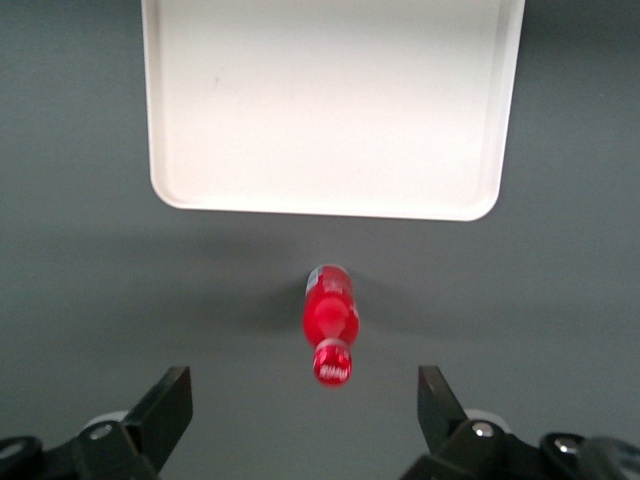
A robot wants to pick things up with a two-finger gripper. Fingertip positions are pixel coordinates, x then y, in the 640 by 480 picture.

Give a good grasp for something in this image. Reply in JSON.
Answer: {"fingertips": [[298, 344], [362, 340]]}

